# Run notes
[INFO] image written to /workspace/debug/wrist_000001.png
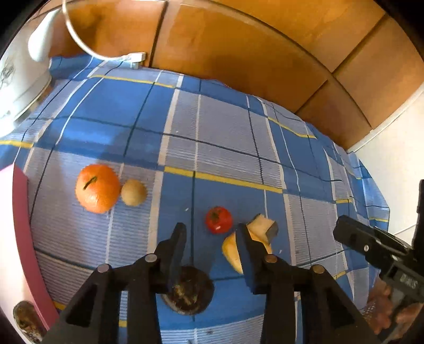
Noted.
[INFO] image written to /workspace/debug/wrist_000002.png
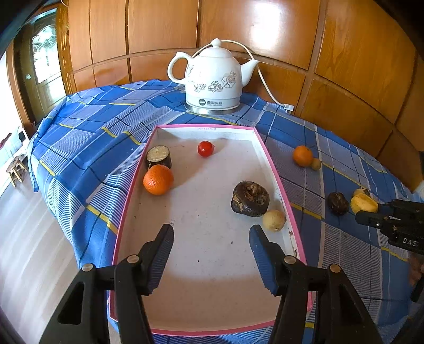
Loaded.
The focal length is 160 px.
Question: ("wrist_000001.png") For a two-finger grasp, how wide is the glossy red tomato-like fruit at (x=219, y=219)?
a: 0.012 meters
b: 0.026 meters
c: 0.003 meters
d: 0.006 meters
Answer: b

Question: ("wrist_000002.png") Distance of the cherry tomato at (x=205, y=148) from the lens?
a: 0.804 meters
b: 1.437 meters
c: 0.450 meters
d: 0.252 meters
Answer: d

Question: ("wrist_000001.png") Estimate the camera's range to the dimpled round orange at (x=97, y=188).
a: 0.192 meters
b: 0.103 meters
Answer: b

